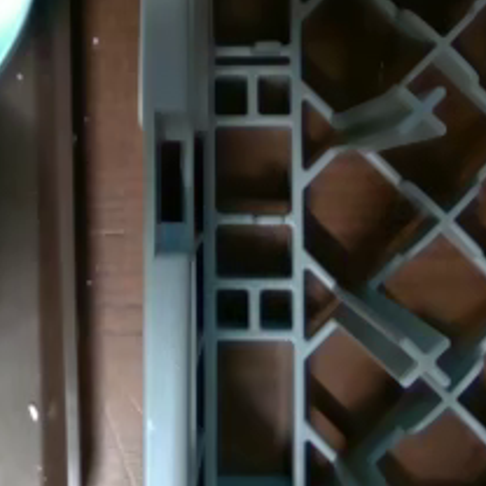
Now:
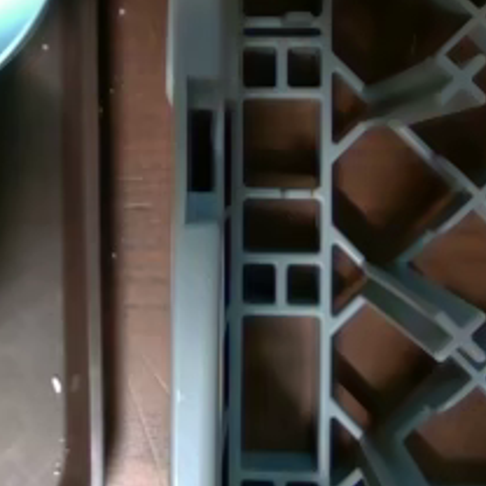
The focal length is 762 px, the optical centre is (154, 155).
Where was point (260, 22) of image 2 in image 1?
[231, 51]
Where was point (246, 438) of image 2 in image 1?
[221, 462]
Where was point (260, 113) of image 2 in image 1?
[232, 140]
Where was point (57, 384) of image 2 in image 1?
[34, 411]
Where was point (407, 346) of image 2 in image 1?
[377, 370]
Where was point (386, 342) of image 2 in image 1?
[358, 365]
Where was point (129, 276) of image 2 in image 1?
[105, 303]
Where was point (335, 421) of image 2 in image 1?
[309, 444]
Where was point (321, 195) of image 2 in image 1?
[292, 220]
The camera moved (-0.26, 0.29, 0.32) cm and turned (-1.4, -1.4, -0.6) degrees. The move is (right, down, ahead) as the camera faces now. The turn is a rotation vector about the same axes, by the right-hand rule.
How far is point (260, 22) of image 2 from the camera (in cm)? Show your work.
Match in image 1: (231, 51)
Lens distortion: small
Corrected for the turn = (231, 51) rotated by (1.4, 1.4, 0.6) degrees = (251, 33)
Shift in y = 33 − 22 = 11 px
Pixels from centre = 33 − 155 = -122 px
Depth = (focal length × move down − pixels from centre × move ahead) / shift = (762 × 0.29 − (-122) × 0.32) / 11 = (220.98 − (-39.04)) / 11 = 260.02 / 11 = 23.6 cm
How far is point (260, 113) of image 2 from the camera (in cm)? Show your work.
Match in image 1: (232, 140)
Lens distortion: small
Corrected for the turn = (232, 140) rotated by (1.4, 1.4, 0.6) degrees = (251, 122)
Shift in x = 251 − 260 = -9 px, too small to triangulate
Depth ≈ 23.9 cm
